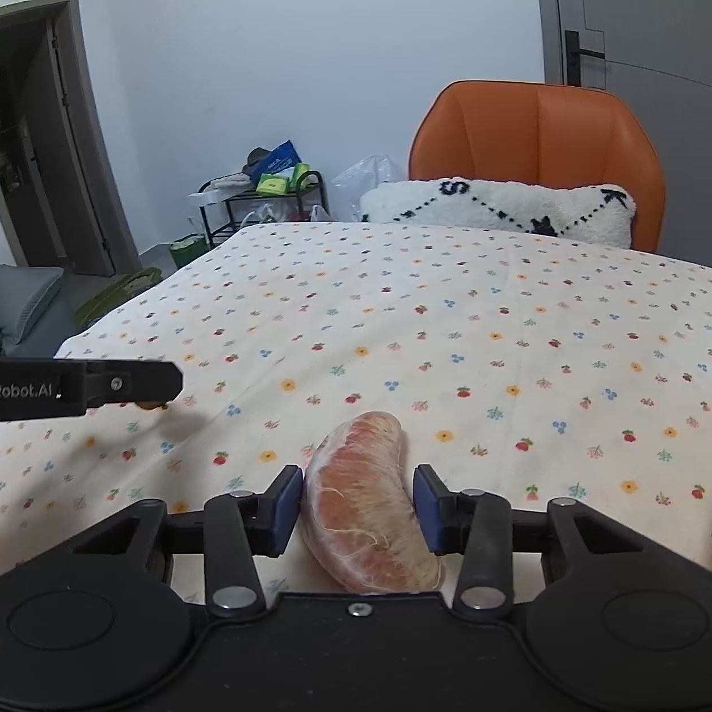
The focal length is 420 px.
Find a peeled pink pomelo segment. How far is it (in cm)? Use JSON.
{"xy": [359, 523], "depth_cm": 10.9}
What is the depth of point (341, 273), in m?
0.338
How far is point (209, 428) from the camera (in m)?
0.211
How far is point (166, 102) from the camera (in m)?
1.840
